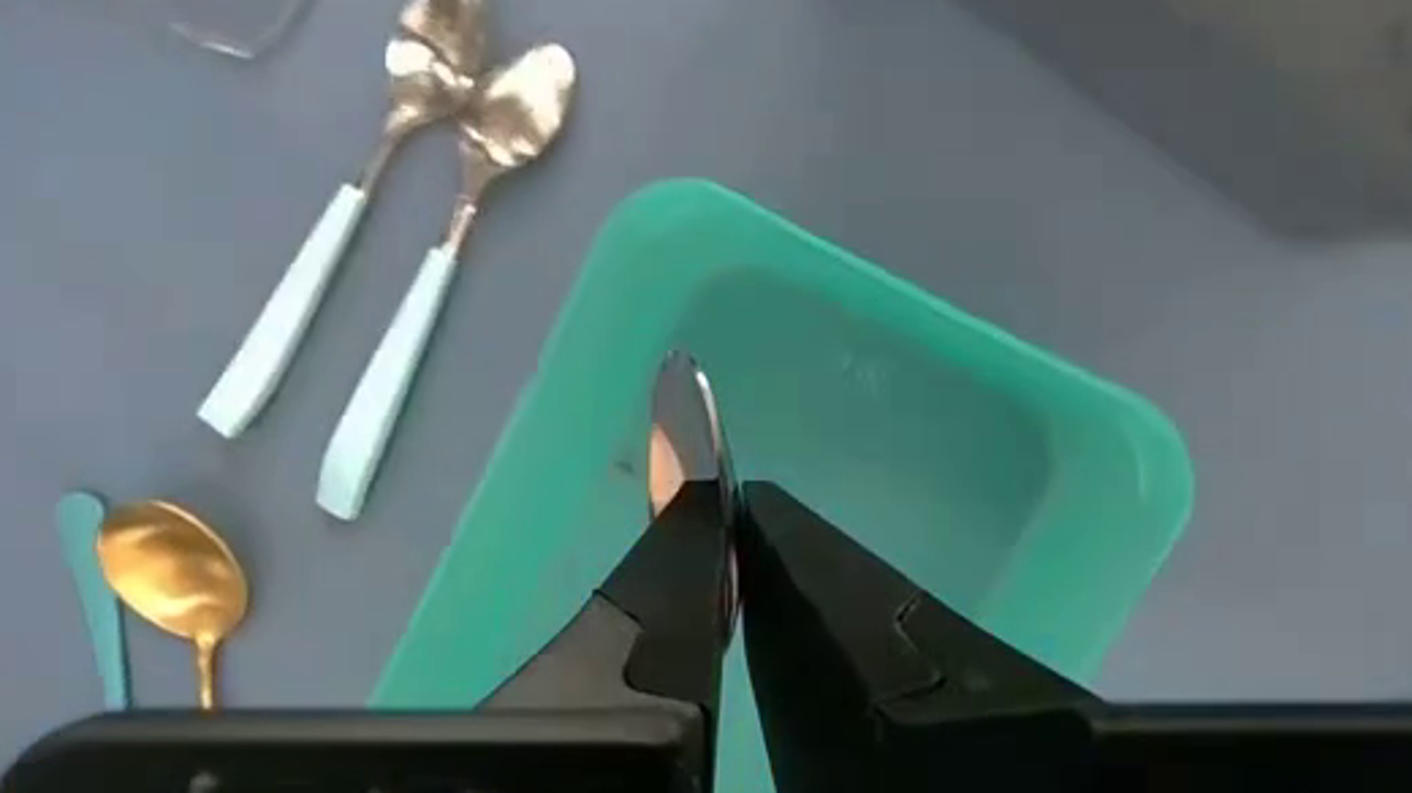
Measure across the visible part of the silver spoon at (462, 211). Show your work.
Actual size ≈ 15.0 cm
Endpoints: (318, 488), (551, 43)
Size in pixels = √((551 − 318)² + (488 − 43)²) = 502 px
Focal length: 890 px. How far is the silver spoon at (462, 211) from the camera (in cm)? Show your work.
Depth = focal length × actual size / size in pixels = 890 × 15.0 / 502 = 26.6 cm
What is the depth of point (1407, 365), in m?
0.211
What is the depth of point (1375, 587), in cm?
21.3
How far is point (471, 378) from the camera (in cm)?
26.6
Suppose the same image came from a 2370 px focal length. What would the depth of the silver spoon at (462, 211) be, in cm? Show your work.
Depth = focal length × actual size / size in pixels = 2370 × 15.0 / 502 = 70.8 cm
